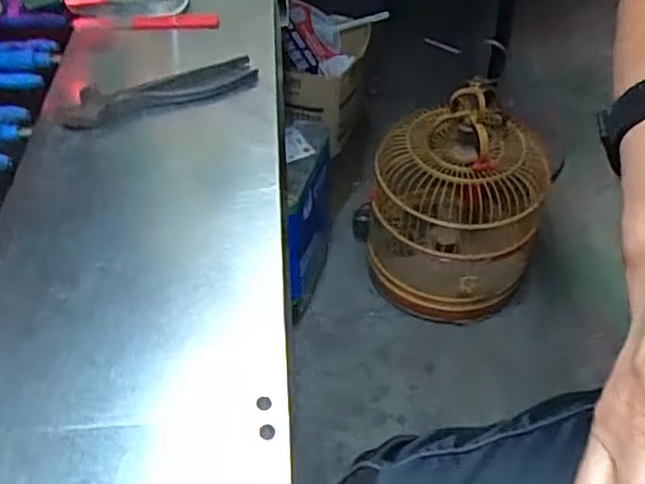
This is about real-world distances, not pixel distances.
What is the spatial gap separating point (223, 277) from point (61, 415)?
146mm

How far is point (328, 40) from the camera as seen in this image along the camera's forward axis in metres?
1.56

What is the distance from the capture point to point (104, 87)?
0.78 metres

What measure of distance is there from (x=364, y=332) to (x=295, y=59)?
704 mm

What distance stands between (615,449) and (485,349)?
3.890ft

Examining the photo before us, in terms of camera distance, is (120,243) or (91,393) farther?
(120,243)

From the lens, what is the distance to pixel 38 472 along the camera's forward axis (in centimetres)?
37.3

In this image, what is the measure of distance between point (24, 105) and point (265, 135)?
31.1cm

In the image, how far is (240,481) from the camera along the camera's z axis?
1.219ft

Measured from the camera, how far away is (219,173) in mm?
568

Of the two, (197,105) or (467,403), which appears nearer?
(197,105)

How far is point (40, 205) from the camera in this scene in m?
0.53

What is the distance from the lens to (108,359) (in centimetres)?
42.6

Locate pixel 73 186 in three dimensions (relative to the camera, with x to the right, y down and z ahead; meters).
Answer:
(-0.214, -0.048, 0.547)

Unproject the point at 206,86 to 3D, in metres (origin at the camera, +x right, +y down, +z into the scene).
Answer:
(-0.120, -0.161, 0.658)

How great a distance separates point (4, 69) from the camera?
75.9 cm

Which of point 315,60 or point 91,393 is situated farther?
point 315,60

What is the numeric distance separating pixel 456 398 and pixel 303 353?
1.062ft

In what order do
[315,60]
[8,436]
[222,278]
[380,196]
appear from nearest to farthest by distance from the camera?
[8,436]
[222,278]
[380,196]
[315,60]

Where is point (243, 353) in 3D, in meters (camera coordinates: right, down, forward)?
(-0.053, 0.076, 0.430)

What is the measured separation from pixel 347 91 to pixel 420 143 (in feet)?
0.80

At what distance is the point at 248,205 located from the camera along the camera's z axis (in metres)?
0.53

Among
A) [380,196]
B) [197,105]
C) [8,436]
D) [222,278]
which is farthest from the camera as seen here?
[380,196]
